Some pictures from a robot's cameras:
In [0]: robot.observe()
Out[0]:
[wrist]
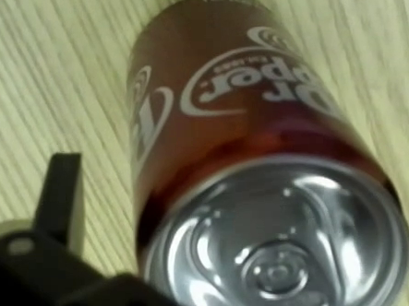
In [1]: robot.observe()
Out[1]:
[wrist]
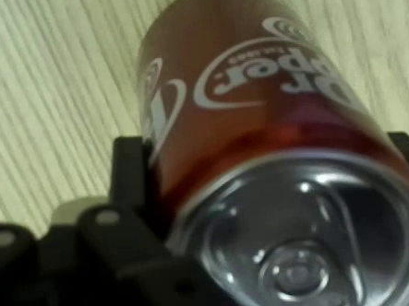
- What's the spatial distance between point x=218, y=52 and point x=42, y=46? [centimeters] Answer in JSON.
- {"answer_cm": 8.5}
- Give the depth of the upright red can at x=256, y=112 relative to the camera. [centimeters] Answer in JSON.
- {"answer_cm": 14.2}
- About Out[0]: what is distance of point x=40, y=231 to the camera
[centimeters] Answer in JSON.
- {"answer_cm": 11.7}
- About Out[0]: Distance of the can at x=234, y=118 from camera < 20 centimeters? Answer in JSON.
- {"answer": true}
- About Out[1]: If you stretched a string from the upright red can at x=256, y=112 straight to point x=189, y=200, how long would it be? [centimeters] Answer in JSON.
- {"answer_cm": 2.4}
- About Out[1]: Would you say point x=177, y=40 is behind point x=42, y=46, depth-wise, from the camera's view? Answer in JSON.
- {"answer": false}
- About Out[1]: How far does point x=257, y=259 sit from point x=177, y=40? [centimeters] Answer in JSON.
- {"answer_cm": 7.6}
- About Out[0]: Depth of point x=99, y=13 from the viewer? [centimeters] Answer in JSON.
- {"answer_cm": 21.5}
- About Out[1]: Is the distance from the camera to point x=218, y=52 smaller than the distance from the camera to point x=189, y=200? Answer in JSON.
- {"answer": false}
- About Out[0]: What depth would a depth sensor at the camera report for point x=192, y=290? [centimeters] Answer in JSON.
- {"answer_cm": 14.0}
